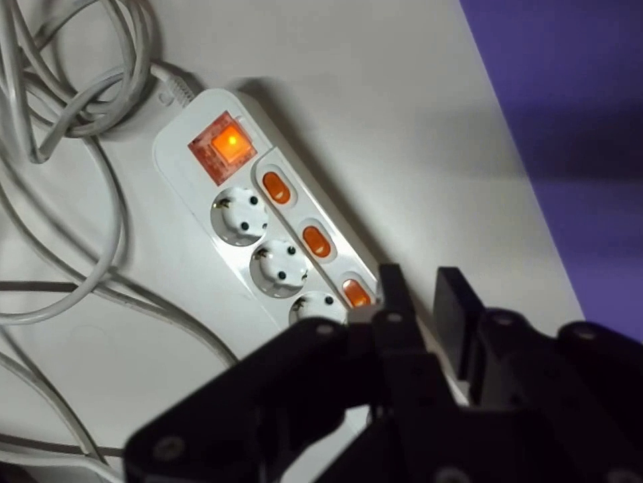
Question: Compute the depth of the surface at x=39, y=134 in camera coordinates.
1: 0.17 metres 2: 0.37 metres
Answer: 2: 0.37 metres

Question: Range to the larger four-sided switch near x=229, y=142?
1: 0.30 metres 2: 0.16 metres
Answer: 1: 0.30 metres

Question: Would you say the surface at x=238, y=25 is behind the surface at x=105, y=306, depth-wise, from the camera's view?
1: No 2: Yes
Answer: 1: No

